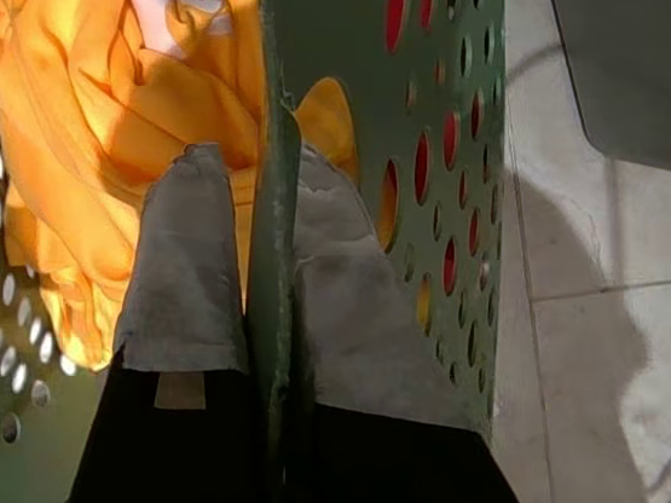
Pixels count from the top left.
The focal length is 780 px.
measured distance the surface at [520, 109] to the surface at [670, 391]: 0.276 m
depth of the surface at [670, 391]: 0.745 m
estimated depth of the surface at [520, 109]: 0.692 m
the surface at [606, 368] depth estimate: 0.739 m
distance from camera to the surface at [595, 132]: 0.676 m
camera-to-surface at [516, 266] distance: 0.707 m
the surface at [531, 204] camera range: 0.710 m
